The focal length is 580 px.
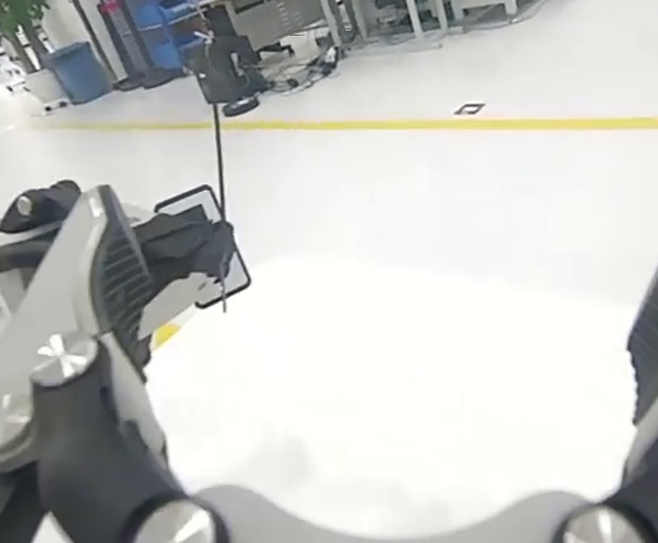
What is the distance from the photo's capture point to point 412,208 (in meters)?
2.10

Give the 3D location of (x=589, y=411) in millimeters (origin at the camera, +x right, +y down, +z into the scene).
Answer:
(181, 93, 402)

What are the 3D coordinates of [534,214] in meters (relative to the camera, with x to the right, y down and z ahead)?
(0.677, -0.194, 1.804)

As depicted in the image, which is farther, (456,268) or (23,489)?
(456,268)

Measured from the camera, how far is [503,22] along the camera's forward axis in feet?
11.54

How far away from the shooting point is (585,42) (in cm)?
278.9

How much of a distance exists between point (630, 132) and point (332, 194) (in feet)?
3.98

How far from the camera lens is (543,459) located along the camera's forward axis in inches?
15.29

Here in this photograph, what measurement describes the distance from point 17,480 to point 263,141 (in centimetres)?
320.1

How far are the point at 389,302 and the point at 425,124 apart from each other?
2.24 meters

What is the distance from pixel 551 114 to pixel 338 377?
2.15 metres

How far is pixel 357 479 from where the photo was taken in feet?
1.41

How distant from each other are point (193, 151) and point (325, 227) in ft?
4.74

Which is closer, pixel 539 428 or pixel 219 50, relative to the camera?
pixel 539 428

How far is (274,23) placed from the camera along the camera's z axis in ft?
13.43

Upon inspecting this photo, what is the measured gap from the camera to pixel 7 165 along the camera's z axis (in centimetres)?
416.1

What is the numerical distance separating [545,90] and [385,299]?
2.31m

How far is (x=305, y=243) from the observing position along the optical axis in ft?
7.10

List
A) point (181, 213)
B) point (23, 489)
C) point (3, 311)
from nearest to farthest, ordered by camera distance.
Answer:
point (23, 489)
point (181, 213)
point (3, 311)

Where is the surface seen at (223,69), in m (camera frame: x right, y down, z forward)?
(-0.707, -1.391, 3.785)

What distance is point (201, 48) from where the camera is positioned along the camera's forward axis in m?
3.88

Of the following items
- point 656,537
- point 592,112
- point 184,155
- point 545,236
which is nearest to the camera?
point 656,537

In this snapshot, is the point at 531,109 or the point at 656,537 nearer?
the point at 656,537
